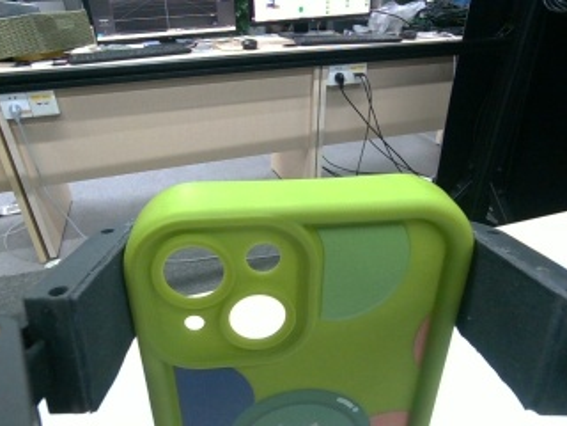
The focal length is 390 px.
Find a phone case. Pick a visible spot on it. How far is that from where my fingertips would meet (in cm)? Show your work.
Where the fingertips would meet: pixel (294, 239), depth: about 11.4 cm
Phone case: pixel (305, 341), depth: about 8.6 cm
Ahead = object depth - fingertip depth = 8.6 - 11.4 = -2.8 cm
Right of the fingertips: about 0.0 cm
Down from the fingertips: about 2.1 cm
Distance = sqrt(ahead^2 + right^2 + down^2) = sqrt((-2.8)^2 + 0.0^2 + 2.1^2) = 3.5 cm
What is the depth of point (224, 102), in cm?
156.2
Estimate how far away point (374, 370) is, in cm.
9.0
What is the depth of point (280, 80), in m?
1.568
